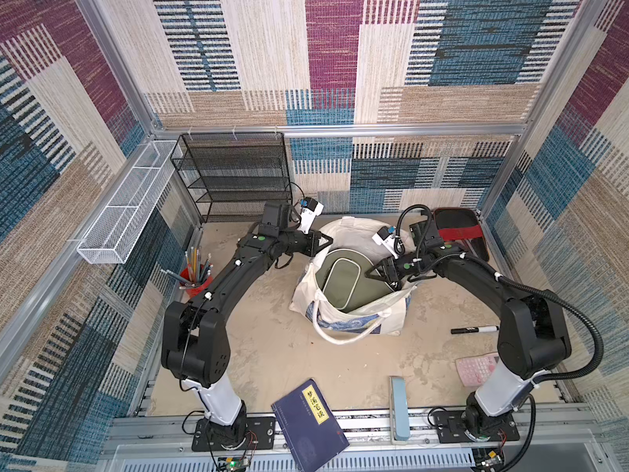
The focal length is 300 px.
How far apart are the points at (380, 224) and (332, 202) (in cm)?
42.1
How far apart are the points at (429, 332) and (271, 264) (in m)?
0.553
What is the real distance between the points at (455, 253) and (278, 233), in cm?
39.7
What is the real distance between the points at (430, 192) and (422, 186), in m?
0.048
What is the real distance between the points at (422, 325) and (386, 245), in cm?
31.7
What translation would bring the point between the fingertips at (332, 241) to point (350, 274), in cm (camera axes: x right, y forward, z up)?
4.9, -0.3, -9.4
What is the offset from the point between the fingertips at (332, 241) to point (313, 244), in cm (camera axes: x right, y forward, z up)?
-4.9, -9.5, -1.0
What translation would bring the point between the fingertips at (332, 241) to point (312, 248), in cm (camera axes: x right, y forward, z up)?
-5.1, -9.5, -1.9
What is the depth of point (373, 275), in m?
0.842
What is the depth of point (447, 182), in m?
1.163
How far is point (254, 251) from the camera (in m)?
0.611
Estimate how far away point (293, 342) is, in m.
0.903
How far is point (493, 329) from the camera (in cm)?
90.8
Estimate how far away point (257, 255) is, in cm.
61.0
